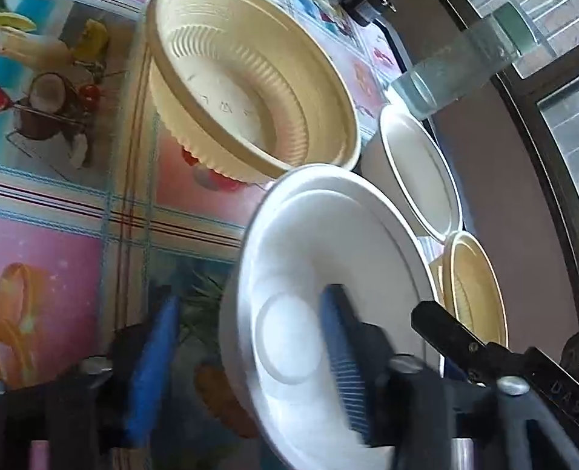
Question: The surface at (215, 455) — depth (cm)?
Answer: 14.2 centimetres

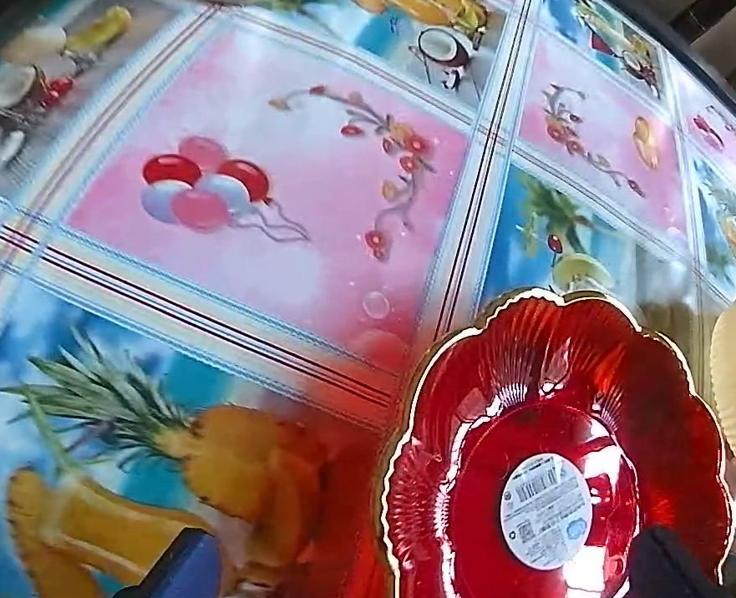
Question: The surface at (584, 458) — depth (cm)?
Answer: 18.0 centimetres

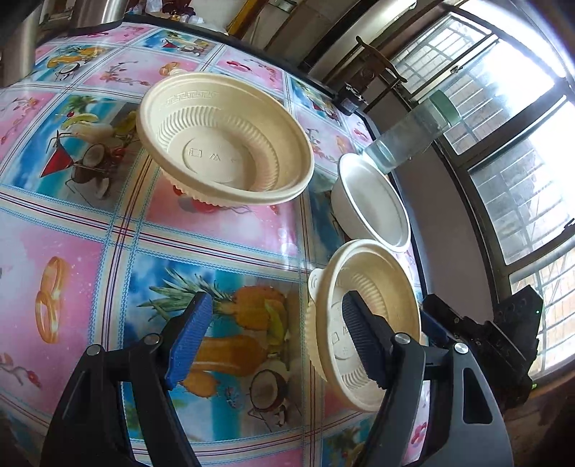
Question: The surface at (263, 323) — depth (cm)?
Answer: 14.7 centimetres

